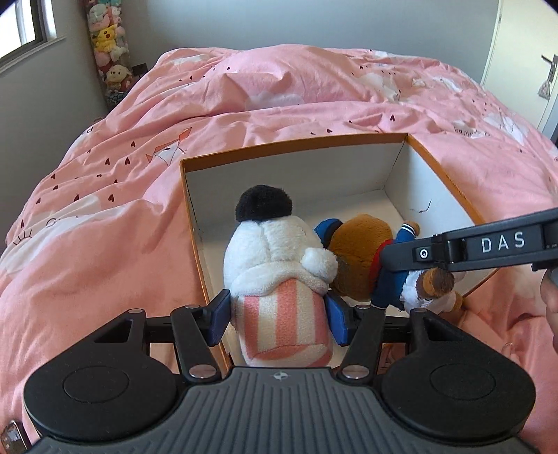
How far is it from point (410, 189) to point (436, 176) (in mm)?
55

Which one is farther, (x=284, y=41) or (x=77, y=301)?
(x=284, y=41)

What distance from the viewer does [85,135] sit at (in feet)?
1.402

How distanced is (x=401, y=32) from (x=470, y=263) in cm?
216.5

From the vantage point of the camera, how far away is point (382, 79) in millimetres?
622

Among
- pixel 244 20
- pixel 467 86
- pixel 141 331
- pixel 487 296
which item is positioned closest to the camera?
pixel 141 331

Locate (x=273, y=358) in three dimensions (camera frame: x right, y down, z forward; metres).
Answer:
(-0.003, 0.061, 0.118)

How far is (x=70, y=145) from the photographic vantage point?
115.6cm

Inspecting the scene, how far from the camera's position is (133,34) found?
122.9 cm

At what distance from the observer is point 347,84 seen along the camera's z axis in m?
0.537

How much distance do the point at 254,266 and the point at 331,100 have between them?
0.538 metres

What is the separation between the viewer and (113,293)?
0.204 metres

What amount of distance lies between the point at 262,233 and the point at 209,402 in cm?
10.4

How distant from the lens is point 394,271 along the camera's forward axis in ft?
0.521

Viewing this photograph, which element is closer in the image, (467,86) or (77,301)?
(77,301)

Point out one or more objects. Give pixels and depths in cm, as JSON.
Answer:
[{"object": "white plush", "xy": [279, 265], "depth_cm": 13.5}]

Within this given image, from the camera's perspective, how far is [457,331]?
6.9cm

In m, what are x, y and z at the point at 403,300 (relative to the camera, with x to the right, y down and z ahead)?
(0.081, 0.044, 0.154)
